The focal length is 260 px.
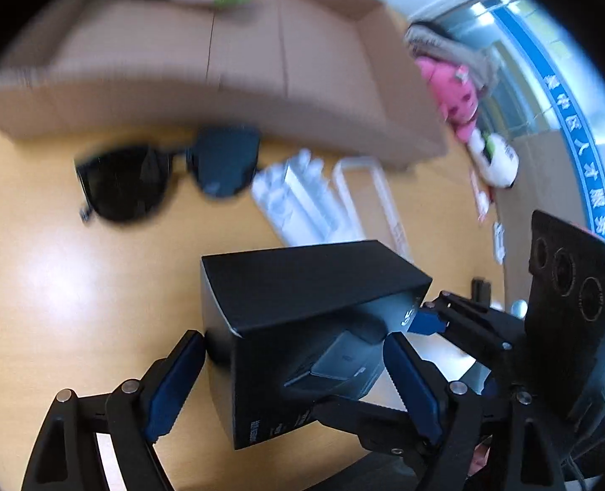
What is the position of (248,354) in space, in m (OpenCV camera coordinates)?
(-0.016, 0.033, 0.071)

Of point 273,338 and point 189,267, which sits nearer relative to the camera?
point 273,338

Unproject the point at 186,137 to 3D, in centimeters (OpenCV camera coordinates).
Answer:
(-7.8, -7.5, 15.3)

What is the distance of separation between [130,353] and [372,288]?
14.8 cm

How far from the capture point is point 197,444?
134 mm

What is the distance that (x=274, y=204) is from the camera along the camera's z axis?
17.8 centimetres

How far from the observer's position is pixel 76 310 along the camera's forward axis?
11.4 centimetres

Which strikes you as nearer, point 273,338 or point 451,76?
point 273,338

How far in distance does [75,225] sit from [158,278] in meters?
0.070

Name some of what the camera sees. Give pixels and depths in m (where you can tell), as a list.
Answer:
- pink plush (455, 92): 0.385 m
- open cardboard box (229, 58): 0.168 m
- white folded phone stand (304, 197): 0.190 m
- clear phone case (368, 197)

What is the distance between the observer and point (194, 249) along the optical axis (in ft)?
0.494

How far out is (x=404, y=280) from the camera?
0.107m

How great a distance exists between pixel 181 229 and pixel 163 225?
0.039 ft

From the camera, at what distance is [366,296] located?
91 millimetres

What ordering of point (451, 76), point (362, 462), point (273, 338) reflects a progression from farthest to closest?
point (451, 76) > point (362, 462) > point (273, 338)

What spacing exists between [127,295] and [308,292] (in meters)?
0.119

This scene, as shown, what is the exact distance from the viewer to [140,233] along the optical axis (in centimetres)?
13.7

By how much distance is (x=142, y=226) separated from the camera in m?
0.138
